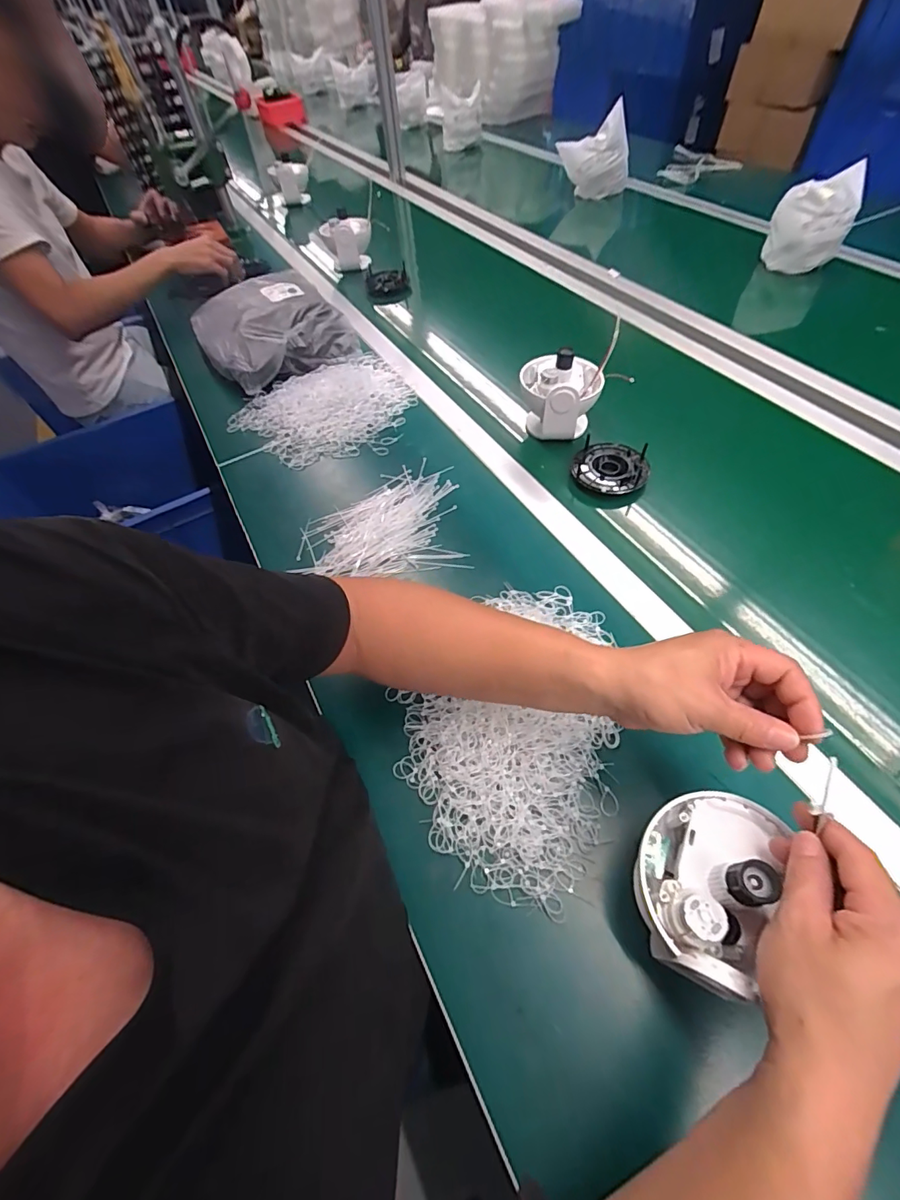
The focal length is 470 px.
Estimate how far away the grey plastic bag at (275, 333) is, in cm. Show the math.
Edge pixels: (211, 365), (339, 311)
Real span: about 26.8 cm
Span in the image = sqrt((339 - 211)^2 + (365 - 311)^2) = 139 px
Distance from the camera = focal length * real span / span in the image = 470 * 26.8 / 139 = 90.6 cm
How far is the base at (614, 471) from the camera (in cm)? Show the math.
Edge pixels: (570, 467), (650, 467)
Real span: about 11.2 cm
Span in the image = 650 - 570 = 80 px
Distance from the camera = focal length * real span / span in the image = 470 * 11.2 / 80 = 65.8 cm
